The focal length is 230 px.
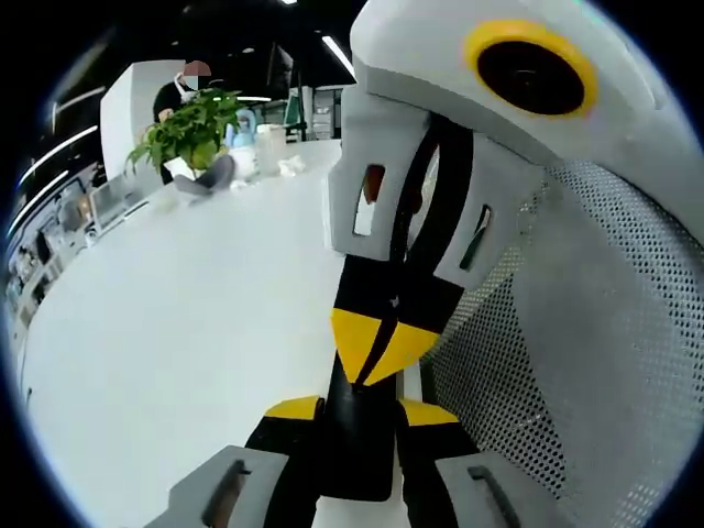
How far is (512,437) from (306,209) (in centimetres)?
36.5

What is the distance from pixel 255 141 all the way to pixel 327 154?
33.0cm

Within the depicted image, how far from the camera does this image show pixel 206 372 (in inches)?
5.20

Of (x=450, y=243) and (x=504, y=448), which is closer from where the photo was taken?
(x=450, y=243)

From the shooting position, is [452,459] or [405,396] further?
[405,396]

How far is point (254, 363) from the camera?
143 millimetres

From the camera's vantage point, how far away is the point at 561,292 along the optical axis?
11.5 centimetres

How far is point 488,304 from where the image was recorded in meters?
0.172

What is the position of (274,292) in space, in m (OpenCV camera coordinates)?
(-0.081, 0.008, 0.198)

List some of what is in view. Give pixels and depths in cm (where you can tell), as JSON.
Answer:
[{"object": "broad white tabletop", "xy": [165, 330]}, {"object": "leafy green potted plant", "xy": [193, 127], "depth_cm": 34.3}]

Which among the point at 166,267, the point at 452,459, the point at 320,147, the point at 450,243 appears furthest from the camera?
the point at 320,147

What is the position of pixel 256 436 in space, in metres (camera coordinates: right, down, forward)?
(-0.040, 0.057, 0.066)

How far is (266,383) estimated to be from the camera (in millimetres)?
132

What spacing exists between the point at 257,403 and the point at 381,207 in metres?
0.132

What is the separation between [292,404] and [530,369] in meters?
0.148

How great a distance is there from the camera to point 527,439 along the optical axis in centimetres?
9.3

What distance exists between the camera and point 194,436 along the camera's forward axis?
0.094 metres

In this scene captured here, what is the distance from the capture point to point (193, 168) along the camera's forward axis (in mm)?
428
